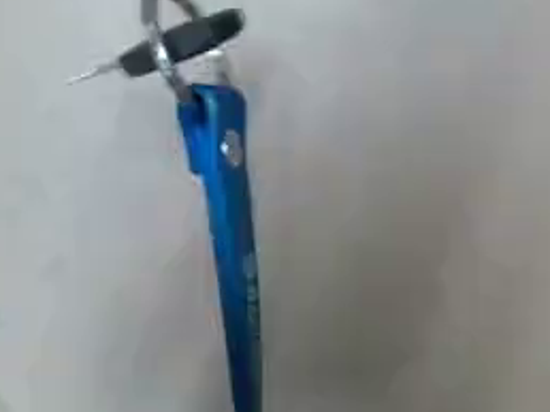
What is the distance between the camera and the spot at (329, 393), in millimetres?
around 308 millimetres
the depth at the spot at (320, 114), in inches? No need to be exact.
around 11 inches
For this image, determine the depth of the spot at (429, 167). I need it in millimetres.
around 294 millimetres
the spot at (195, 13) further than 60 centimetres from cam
no
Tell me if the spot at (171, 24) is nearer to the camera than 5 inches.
no
